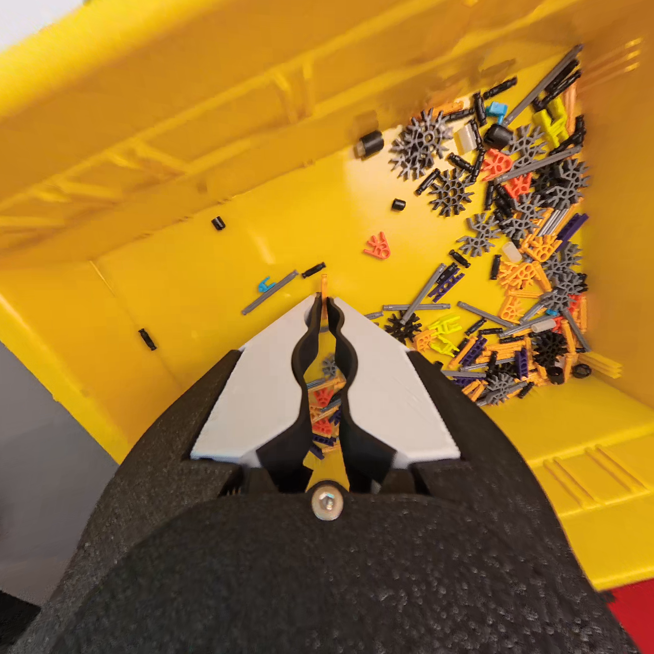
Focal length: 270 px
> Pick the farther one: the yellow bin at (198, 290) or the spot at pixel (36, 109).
The yellow bin at (198, 290).
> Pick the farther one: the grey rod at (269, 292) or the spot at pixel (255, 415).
The grey rod at (269, 292).
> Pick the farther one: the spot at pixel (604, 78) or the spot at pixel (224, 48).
The spot at pixel (604, 78).
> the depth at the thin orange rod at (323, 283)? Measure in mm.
154 millimeters.
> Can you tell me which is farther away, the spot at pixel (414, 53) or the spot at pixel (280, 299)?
The spot at pixel (280, 299).
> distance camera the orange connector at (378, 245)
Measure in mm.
149 millimeters.
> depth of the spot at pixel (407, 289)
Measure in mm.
162 millimeters.
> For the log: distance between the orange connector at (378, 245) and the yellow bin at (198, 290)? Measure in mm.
105 millimeters.
